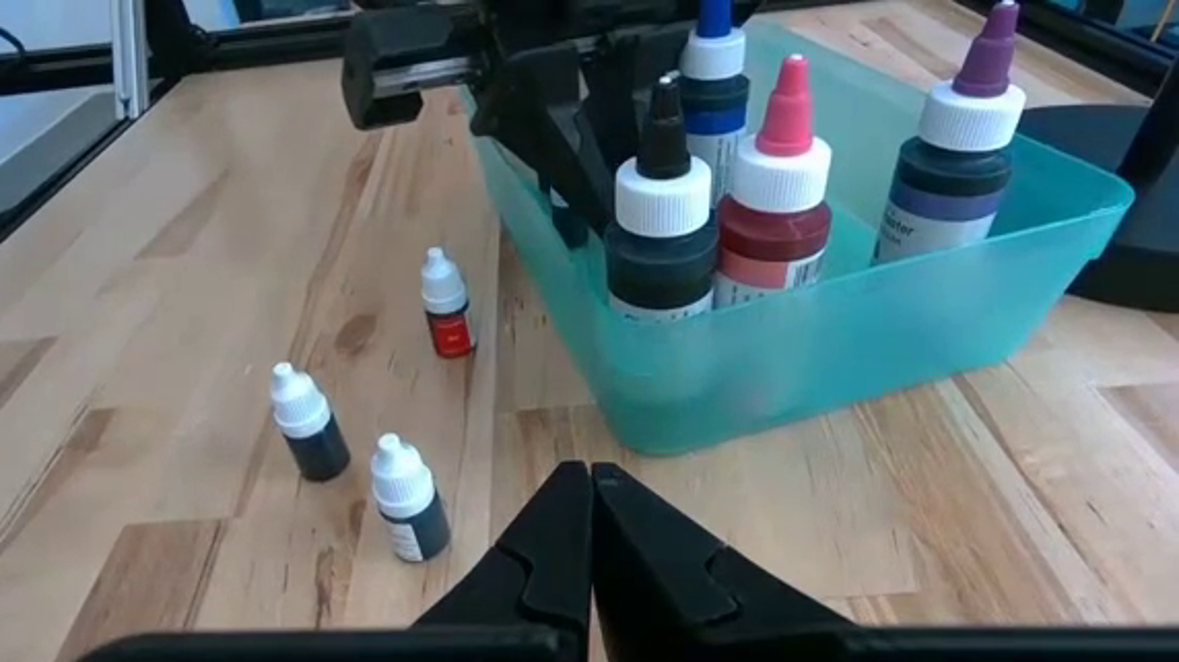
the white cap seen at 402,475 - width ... 18 mm.
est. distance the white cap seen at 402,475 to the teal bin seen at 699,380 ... 94 mm.
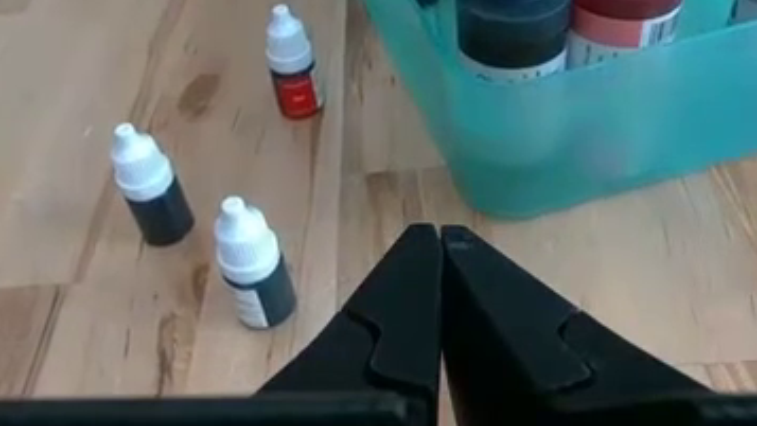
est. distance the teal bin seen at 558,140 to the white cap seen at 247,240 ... 96 mm.
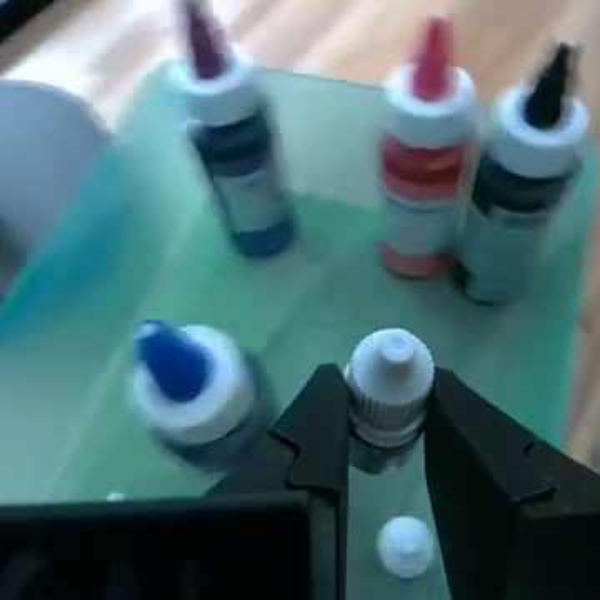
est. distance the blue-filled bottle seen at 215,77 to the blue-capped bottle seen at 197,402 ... 108 mm.
